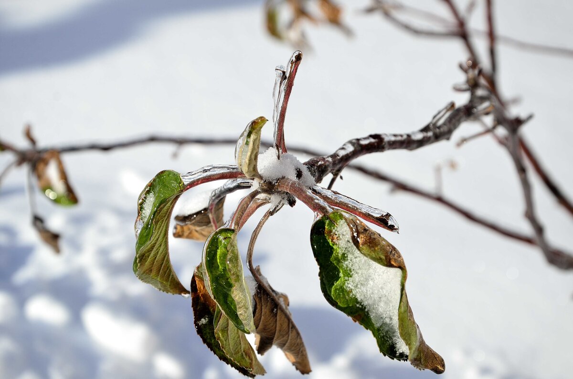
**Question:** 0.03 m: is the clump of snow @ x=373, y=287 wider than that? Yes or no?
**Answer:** No

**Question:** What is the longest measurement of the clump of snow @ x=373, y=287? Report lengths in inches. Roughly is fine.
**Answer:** 2 in

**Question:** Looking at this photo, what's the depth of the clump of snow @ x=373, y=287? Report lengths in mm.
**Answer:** 185 mm

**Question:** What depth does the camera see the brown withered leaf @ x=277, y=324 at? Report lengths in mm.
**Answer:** 232 mm

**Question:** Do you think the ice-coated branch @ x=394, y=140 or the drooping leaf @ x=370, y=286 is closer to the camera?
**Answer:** The drooping leaf

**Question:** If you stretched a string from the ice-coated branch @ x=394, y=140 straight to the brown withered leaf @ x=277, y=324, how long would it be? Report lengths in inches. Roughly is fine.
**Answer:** 3 in

